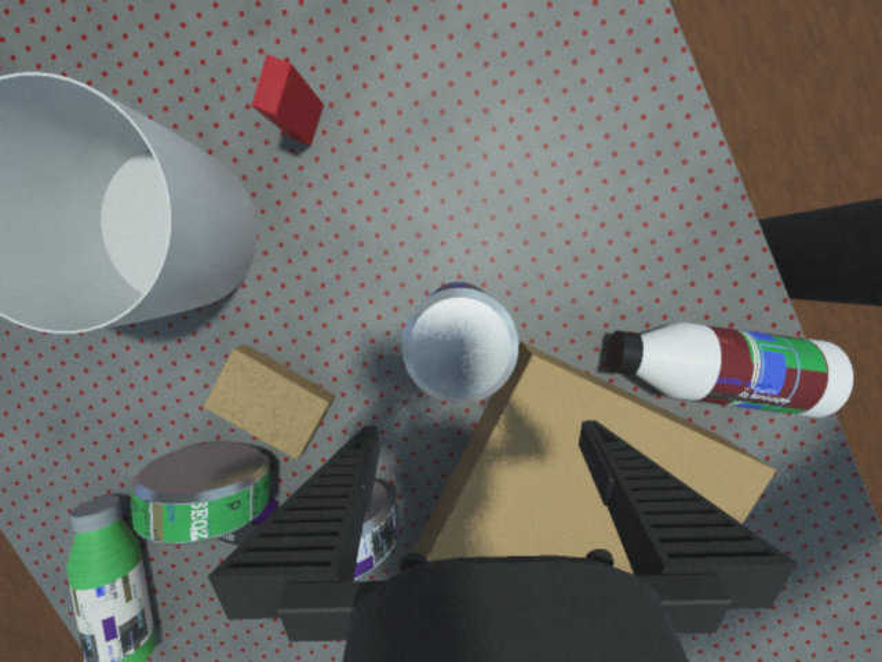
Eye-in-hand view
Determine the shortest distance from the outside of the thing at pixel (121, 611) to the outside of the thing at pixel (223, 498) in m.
0.05 m
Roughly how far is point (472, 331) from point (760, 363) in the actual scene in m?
0.20 m
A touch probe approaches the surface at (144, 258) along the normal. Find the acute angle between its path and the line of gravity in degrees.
0°
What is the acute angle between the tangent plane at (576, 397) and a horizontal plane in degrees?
0°
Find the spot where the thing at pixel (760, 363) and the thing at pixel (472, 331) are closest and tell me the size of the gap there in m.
0.08 m
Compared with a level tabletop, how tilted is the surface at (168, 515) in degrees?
4°
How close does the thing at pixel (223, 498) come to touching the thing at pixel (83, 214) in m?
0.10 m
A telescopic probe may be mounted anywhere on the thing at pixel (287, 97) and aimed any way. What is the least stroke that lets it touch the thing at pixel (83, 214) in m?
0.05 m
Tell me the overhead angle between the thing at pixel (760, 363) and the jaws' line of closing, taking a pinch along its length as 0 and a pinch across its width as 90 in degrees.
9°
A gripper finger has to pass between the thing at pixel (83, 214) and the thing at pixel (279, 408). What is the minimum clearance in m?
0.04 m
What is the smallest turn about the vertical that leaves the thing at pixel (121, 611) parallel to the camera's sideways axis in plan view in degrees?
87°
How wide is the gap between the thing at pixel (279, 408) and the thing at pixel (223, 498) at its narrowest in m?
0.01 m
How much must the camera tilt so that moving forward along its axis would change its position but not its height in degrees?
82°
